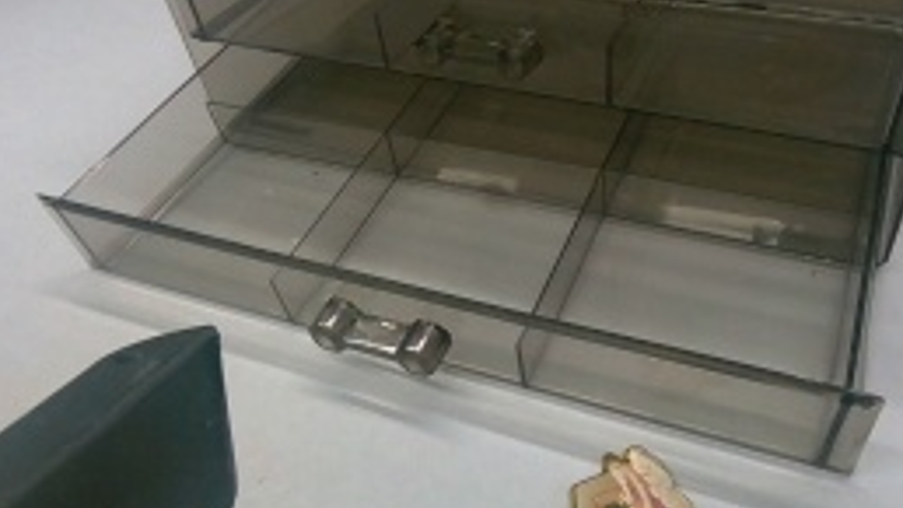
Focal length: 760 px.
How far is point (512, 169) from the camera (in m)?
0.253
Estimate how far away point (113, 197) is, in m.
0.239
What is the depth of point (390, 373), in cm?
20.3
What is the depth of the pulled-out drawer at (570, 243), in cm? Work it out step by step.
True size ≈ 22.6 cm
Endpoints: (129, 140), (861, 312)
Size in pixels = √((861 − 129)² + (312 − 140)²) = 752 px
Distance from the camera = focal length × true size ÷ size in pixels = 760 × 22.6 ÷ 752 = 22.8 cm
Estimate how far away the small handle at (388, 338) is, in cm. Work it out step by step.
True size ≈ 3.3 cm
Endpoints: (316, 319), (441, 353)
Size in pixels = √((441 − 316)² + (353 − 319)²) = 130 px
Distance from the camera = focal length × true size ÷ size in pixels = 760 × 3.3 ÷ 130 = 19.3 cm
